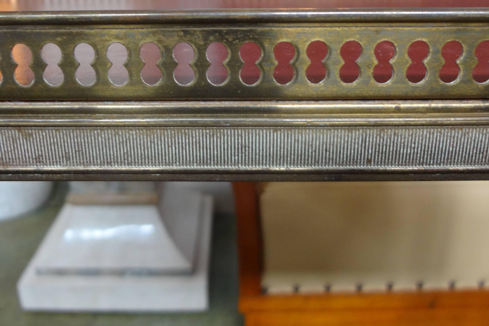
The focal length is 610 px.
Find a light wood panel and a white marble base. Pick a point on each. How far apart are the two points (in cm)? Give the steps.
Light wood panel: at (385, 319), depth ~ 103.4 cm
White marble base: at (112, 274), depth ~ 117.5 cm
Gap across the image ~ 48.9 cm
Depth gap = 117.5 - 103.4 = 14.1 cm
Distance = sqrt(gap across the image**2 + depth gap**2) = sqrt(48.9**2 + 14.1**2) = 50.9 cm
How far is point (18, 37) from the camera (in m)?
0.510
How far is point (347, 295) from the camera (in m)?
1.013
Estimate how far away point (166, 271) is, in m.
1.166
